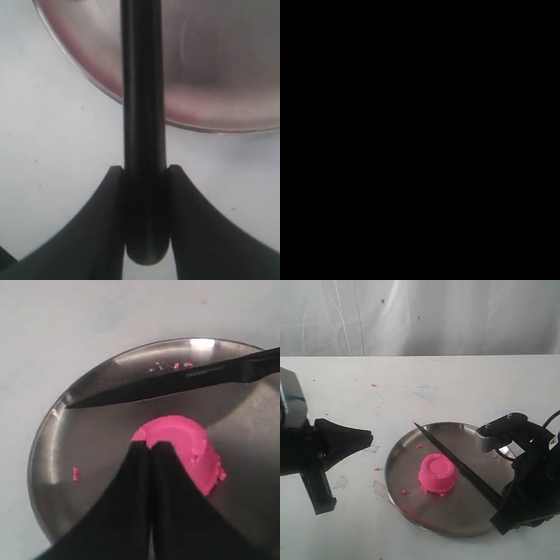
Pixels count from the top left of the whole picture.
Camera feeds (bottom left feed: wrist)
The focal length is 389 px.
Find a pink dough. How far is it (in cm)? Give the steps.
Location: (191, 443)
Opposite edges: (150, 421), (225, 478)
Size in pixels = sqrt((225 - 150)^2 + (478 - 421)^2) = 94 px
Real size: about 7.5 cm
Depth = focal length * real size / size in pixels = 389 * 7.5 / 94 = 31.0 cm
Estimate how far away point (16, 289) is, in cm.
65.9
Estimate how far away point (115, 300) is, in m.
0.570
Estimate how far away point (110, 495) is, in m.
0.085
